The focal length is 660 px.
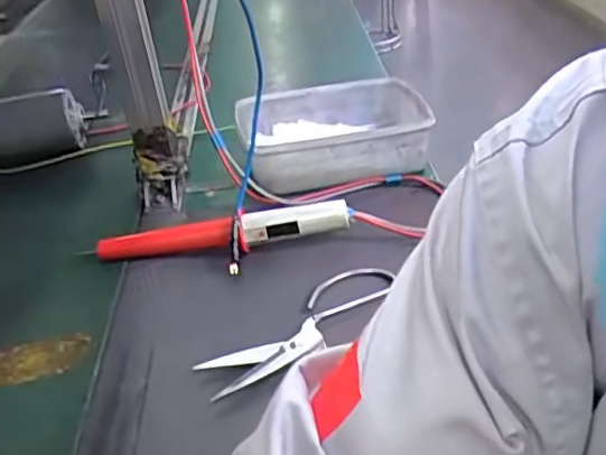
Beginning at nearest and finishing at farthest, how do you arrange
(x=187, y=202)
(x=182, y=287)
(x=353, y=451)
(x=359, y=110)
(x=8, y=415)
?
(x=353, y=451), (x=8, y=415), (x=182, y=287), (x=187, y=202), (x=359, y=110)

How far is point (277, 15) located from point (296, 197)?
28.28 inches

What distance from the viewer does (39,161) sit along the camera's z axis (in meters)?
0.891

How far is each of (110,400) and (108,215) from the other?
0.370 metres

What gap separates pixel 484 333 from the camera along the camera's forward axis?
20.7 centimetres

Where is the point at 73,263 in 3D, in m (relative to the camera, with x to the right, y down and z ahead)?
(-0.223, 0.035, 0.658)

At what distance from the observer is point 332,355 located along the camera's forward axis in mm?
287

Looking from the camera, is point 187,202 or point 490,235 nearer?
point 490,235

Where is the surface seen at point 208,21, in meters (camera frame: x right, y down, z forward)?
(-0.171, -0.376, 1.223)

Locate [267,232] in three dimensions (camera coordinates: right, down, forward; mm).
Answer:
(-35, 5, 657)

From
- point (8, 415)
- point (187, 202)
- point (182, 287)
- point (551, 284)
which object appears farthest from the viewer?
point (187, 202)

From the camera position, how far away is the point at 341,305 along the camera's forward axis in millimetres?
578

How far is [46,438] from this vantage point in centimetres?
49.6

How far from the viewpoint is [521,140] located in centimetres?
21.0

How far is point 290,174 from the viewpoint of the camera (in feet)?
2.472

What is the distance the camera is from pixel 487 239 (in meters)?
0.209

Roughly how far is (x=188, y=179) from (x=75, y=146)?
0.721 feet

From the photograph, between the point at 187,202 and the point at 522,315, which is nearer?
the point at 522,315

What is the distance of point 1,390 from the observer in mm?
551

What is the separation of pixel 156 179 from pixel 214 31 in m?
0.595

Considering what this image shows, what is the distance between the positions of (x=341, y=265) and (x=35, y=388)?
11.16 inches

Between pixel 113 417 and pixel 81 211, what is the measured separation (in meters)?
0.398

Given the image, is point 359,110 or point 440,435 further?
point 359,110
